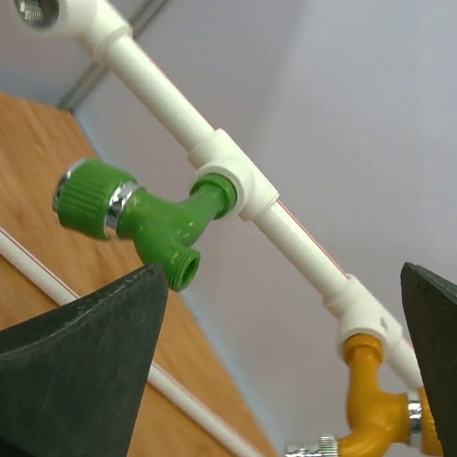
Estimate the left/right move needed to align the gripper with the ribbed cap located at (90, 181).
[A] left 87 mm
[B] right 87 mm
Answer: [A] left 87 mm
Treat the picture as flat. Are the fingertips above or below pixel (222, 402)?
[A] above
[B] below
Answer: [A] above
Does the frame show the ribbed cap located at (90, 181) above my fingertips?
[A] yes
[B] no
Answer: [A] yes
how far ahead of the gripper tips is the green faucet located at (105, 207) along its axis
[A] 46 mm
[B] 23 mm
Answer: [A] 46 mm
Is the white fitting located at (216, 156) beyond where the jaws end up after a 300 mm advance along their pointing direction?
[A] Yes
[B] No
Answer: [B] No
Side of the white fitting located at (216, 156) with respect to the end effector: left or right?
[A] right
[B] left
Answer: [B] left
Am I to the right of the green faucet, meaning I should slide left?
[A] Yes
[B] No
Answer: [A] Yes
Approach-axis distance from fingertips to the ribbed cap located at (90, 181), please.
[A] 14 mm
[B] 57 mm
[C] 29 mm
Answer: [B] 57 mm
